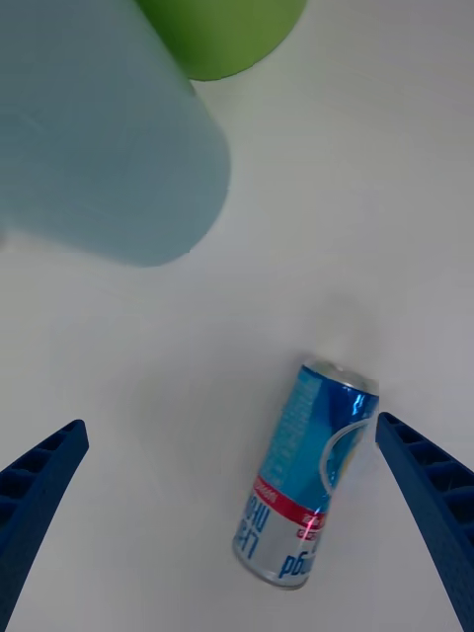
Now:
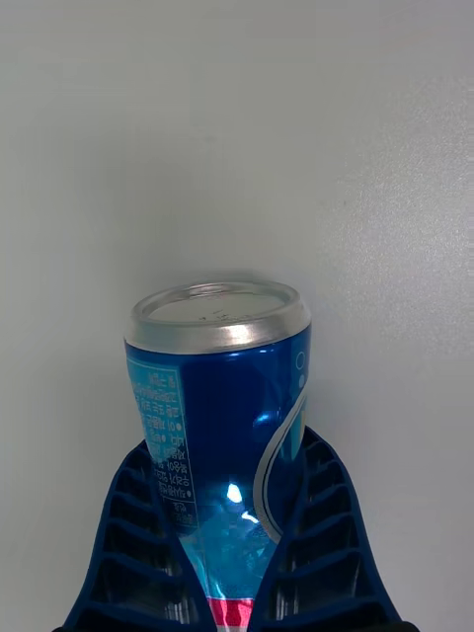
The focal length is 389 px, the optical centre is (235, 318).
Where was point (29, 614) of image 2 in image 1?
[133, 534]
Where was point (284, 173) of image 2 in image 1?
[364, 300]
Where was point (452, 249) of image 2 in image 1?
[442, 355]
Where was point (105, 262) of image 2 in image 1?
[257, 322]
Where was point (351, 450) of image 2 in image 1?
[371, 458]
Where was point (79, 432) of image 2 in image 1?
[211, 414]
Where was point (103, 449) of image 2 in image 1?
[222, 428]
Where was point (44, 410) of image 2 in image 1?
[195, 396]
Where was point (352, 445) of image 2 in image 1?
[372, 455]
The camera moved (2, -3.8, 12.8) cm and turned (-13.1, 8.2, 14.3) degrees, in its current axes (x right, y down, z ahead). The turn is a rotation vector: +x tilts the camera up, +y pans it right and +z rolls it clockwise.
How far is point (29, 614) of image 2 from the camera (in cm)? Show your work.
Same point in image 1: (133, 534)
Lens distortion: small
Corrected for the turn = (133, 534) rotated by (13.1, -8.2, -14.3) degrees = (128, 459)
Disparity in y = 459 - 614 = -155 px
Pixels from centre = 459 - 318 = 141 px
Depth = (focal length × move down - pixels from centre × move ahead) / disparity = (389 × (-3.8) - 141 × 12.8) / (-155) = (-1478.2 - 1804.8) / (-155) = -3283 / (-155) = 21.2 cm
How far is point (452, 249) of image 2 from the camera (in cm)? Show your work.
Same point in image 1: (442, 355)
Lens distortion: small
Corrected for the turn = (442, 355) rotated by (13.1, -8.2, -14.3) degrees = (370, 223)
Disparity in x = 370 - 452 = -82 px
Pixels from centre = 370 - 235 = 135 px
Depth = (focal length × move right - pixels from centre × move ahead) / disparity = (389 × 2 - 135 × 12.8) / (-82) = (778 - 1728) / (-82) = -950 / (-82) = 11.6 cm
